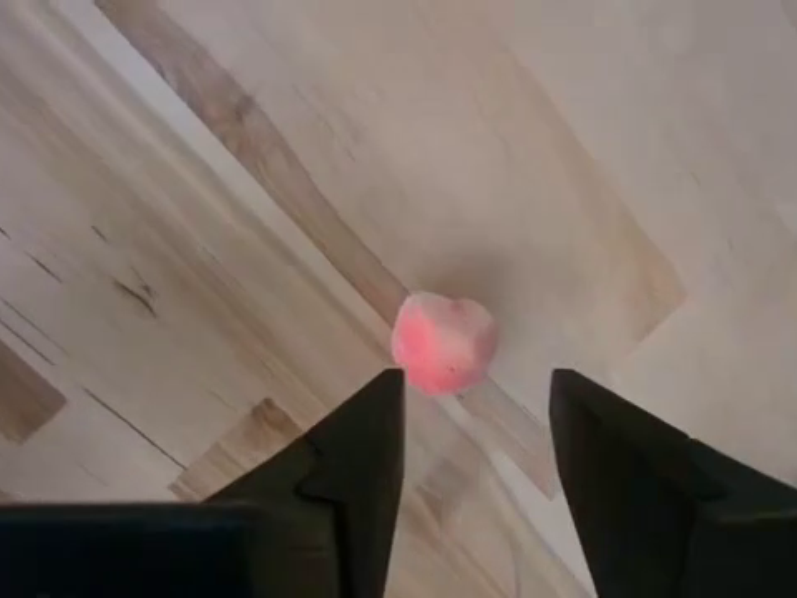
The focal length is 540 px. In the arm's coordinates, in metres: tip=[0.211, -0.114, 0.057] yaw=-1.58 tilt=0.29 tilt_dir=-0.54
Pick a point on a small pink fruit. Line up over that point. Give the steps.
Small pink fruit: at (444, 338)
Going straight down, the gripper lands at: (451, 355)
Offset right in the image ~ -0.002 m
Offset up in the image ~ 0.005 m
Image right, in the arm's axes = (cos(yaw), sin(yaw)) = (cos(-1.58), sin(-1.58)) = (-0.009, -1.000)
Image up, in the arm's axes = (-sin(yaw), cos(yaw)) = (1.000, -0.009)
Move = offset right * image right + offset up * image up = -0.002 * (-0.009, -1.000) + 0.005 * (1.000, -0.009) = (0.005, 0.002) m
New position = tip + move = (0.211, -0.114) + (0.005, 0.002) = (0.216, -0.112) m
Length of the move = sqrt(0.005**2 + 0.002**2) = 0.005 m
Lined up to begin with (within 0.02 m)? 0.005 < 0.02, so yes
